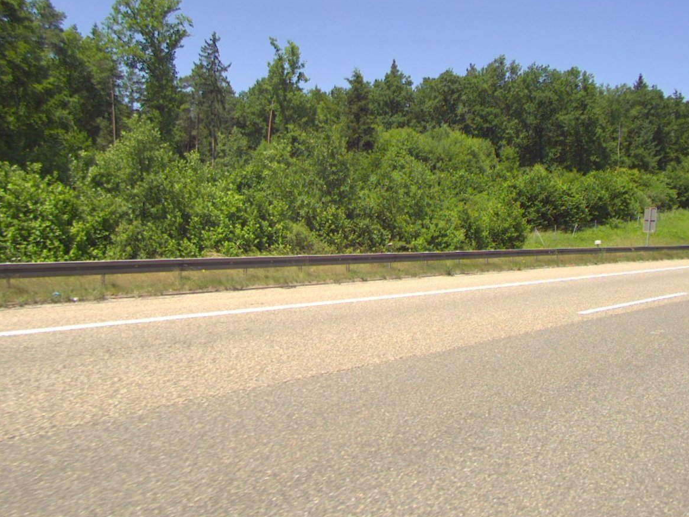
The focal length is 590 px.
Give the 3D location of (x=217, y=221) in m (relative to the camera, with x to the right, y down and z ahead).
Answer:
(-4.57, -1.27, 20.79)

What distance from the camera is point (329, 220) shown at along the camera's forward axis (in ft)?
74.3

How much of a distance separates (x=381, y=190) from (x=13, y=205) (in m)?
15.2

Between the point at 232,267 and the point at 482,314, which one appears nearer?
the point at 482,314

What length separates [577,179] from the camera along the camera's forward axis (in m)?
60.1

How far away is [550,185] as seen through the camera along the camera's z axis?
173 ft

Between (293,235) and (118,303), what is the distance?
10428 millimetres

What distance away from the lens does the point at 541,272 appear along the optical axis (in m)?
20.9

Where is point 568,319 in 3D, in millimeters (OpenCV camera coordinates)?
(3676, 963, 10178)

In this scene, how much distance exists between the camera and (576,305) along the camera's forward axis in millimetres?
12117

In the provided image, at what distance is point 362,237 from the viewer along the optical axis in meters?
23.7

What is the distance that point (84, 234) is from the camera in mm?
15779

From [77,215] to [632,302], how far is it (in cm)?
1438

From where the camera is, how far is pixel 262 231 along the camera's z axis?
20.7 m

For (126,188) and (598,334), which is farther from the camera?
(126,188)

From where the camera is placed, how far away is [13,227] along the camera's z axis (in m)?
15.2

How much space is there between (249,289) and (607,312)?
7.61 meters

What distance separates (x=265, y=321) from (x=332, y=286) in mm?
6133

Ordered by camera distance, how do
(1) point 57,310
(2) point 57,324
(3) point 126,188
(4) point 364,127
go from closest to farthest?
(2) point 57,324 < (1) point 57,310 < (3) point 126,188 < (4) point 364,127

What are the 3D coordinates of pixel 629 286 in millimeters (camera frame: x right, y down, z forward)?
(7277, 658, 15899)

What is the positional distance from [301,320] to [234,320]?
3.52 ft

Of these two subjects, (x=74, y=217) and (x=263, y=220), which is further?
(x=263, y=220)

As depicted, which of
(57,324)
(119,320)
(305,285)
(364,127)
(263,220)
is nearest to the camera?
(57,324)
